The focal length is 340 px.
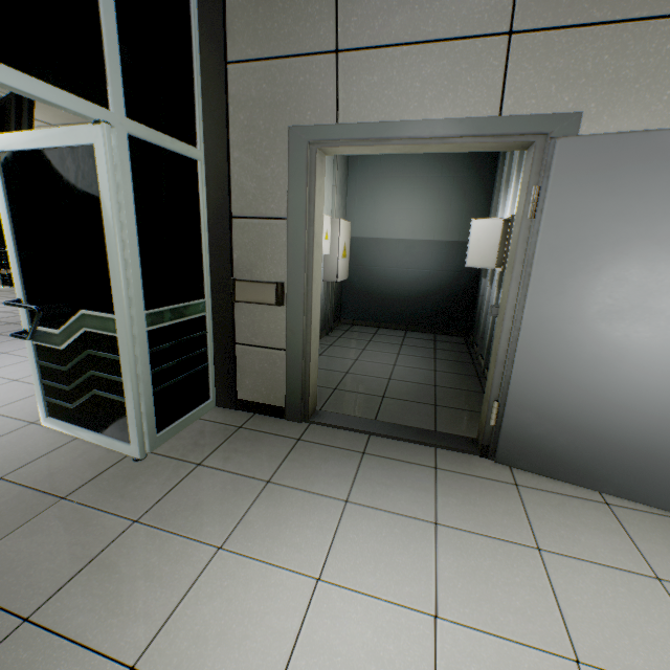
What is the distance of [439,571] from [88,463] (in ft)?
7.14

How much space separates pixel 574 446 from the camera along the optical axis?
6.85 ft

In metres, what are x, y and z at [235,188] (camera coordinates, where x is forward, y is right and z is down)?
(2.50, -0.74, -1.09)

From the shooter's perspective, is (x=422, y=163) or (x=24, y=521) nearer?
(x=24, y=521)

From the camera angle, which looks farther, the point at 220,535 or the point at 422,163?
the point at 422,163

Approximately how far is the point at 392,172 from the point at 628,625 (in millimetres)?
5764

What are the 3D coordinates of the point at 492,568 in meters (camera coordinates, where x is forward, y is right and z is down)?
(1.57, 0.74, 1.10)

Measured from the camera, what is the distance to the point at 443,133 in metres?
2.02

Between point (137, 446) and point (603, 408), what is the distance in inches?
114

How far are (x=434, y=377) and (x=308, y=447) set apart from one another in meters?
2.04

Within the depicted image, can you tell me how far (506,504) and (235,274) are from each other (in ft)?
7.98

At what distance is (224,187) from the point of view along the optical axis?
8.16ft

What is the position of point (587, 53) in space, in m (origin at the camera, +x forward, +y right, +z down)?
(1.78, 1.34, -1.49)

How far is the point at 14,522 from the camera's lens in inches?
66.7

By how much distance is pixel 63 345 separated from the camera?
2242 mm

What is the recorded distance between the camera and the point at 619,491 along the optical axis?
6.67 feet

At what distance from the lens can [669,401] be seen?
184 centimetres

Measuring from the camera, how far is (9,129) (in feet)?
11.6

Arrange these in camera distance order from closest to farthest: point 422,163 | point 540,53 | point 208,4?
point 540,53 → point 208,4 → point 422,163

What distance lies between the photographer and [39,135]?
6.18ft

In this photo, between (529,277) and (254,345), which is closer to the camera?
(529,277)

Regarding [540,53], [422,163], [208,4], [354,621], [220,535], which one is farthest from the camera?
[422,163]

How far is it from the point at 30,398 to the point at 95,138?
2.47 meters
